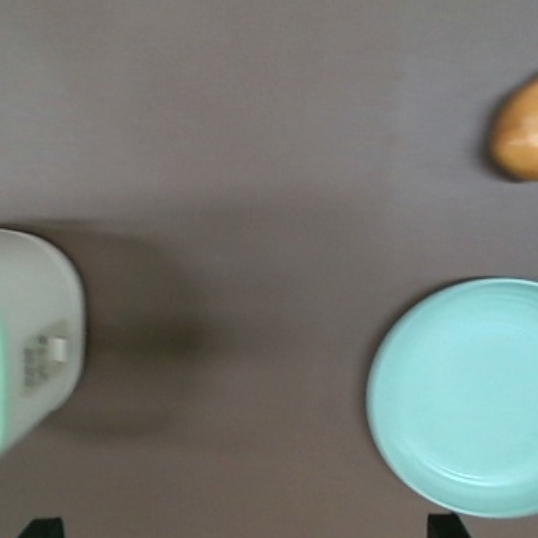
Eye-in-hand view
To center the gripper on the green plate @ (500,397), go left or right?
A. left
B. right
B
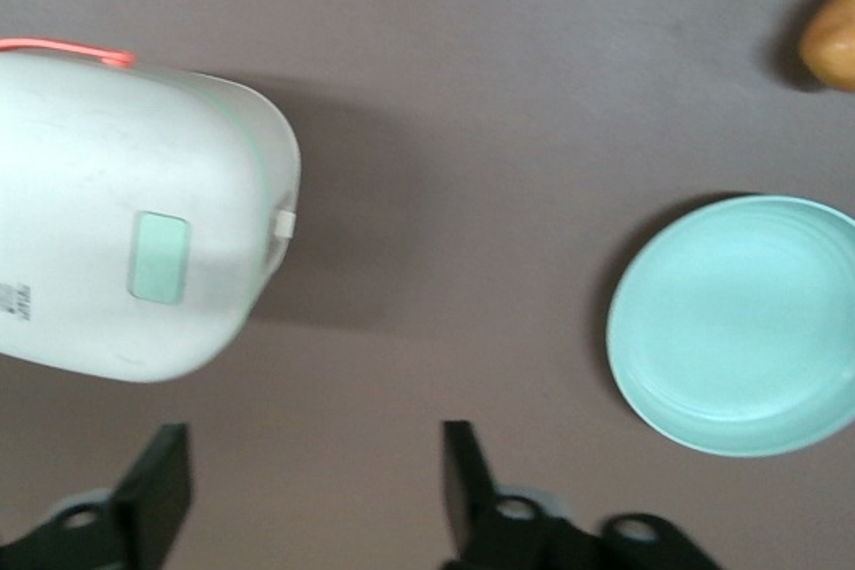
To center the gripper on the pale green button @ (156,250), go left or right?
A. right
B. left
B
